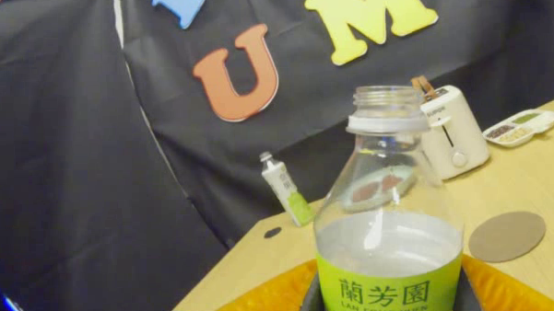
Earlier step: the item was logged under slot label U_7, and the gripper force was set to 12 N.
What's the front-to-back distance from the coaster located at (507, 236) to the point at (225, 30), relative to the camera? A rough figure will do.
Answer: Estimated 690 mm.
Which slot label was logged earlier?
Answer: U_7
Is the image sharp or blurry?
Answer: Blurry
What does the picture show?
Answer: A clear open bottle with a green label is close to the camera, with a white toaster, another bottle and plates on a wooden table in front of a black backdrop with colourful letters.
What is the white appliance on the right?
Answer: A toaster
